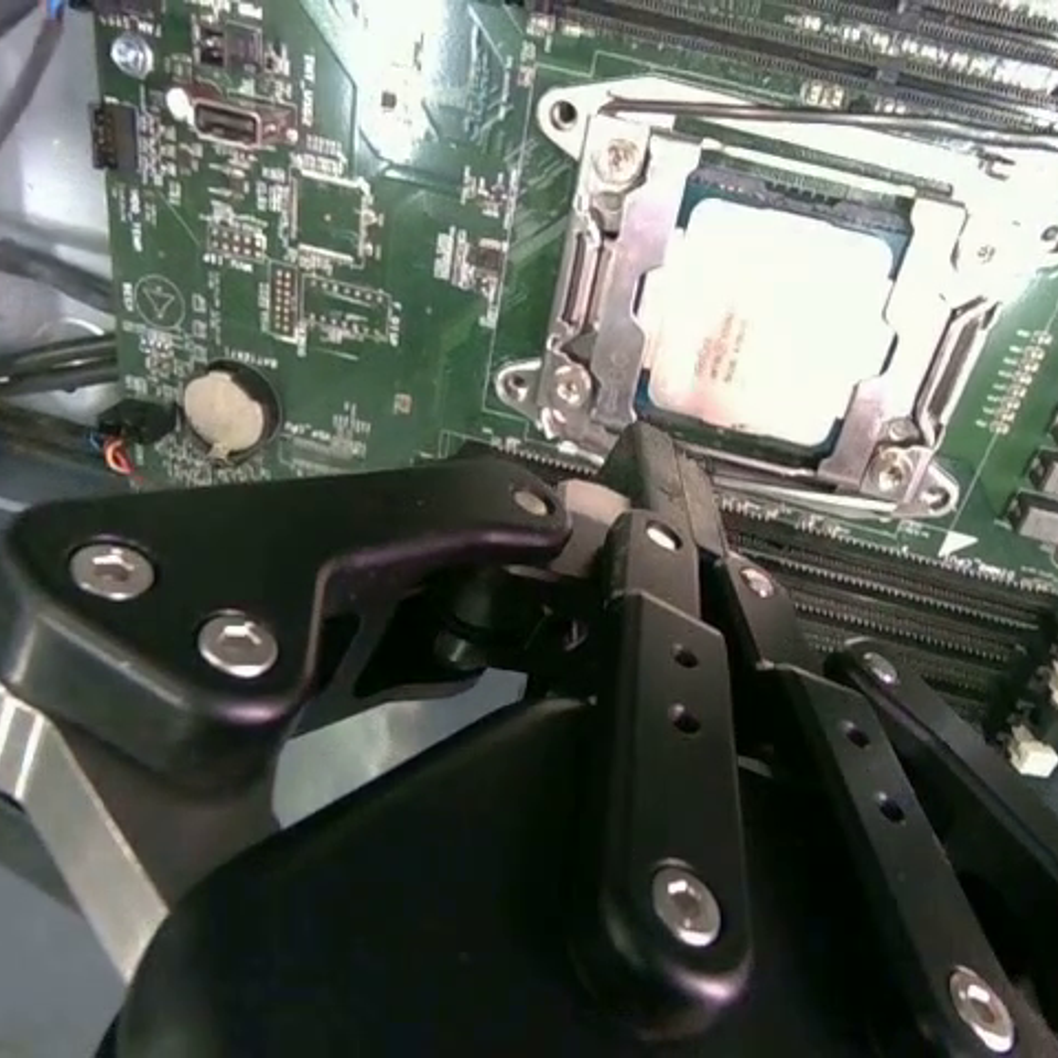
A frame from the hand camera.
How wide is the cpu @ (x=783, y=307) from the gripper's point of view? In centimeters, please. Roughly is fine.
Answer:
roughly 5 centimeters
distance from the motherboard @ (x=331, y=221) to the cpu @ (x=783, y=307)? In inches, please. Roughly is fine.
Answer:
roughly 4 inches
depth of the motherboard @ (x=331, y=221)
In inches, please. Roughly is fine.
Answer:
roughly 7 inches
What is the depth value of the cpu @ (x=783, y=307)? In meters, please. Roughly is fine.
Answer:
roughly 0.17 meters
